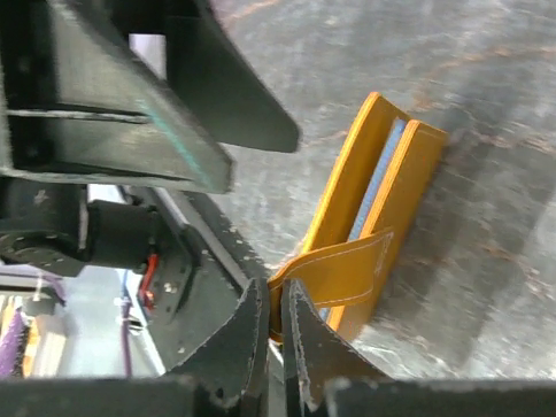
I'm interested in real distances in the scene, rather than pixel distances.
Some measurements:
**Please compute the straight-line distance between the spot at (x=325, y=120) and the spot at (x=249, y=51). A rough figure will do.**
131 mm.

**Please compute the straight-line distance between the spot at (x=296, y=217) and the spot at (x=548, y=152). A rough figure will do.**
158 mm.

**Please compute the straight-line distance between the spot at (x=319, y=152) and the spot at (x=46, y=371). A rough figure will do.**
609 mm.

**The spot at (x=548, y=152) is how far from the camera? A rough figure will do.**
192 mm.

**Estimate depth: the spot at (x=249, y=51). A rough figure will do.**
406 mm.

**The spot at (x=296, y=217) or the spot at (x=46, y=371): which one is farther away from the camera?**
The spot at (x=46, y=371).

